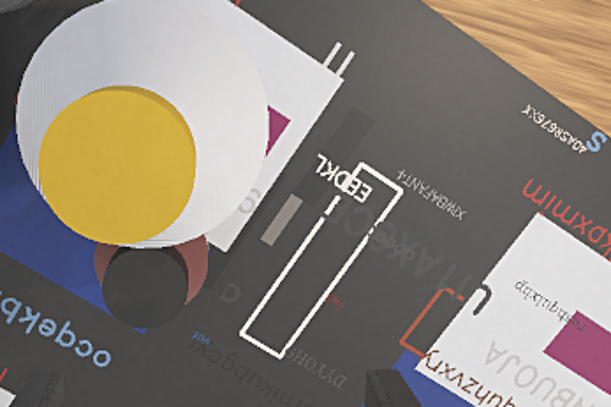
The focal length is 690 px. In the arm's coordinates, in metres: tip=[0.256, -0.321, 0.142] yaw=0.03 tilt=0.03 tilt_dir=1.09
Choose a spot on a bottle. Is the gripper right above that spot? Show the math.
Bottle: pixel (150, 281)
Going straight down, the gripper lands at: (209, 212)
Offset right in the picture: about -0.021 m
Offset up in the picture: about 0.001 m
Picture right, in the arm's axes = (cos(yaw), sin(yaw)) = (cos(0.03), sin(0.03)) = (1.000, 0.030)
Picture up, in the arm's axes = (-sin(yaw), cos(yaw)) = (-0.030, 1.000)
Move = offset right * picture right + offset up * picture up = -0.021 * (1.000, 0.030) + 0.001 * (-0.030, 1.000) = (-0.021, 0.000) m
Goal = tip + move = (0.256, -0.321) + (-0.021, 0.000) = (0.235, -0.321) m
Length of the move = sqrt((-0.021)^2 + 0.000^2) = 0.021 m
Lined up (within 0.02 m)? 0.021 >= 0.02, so no
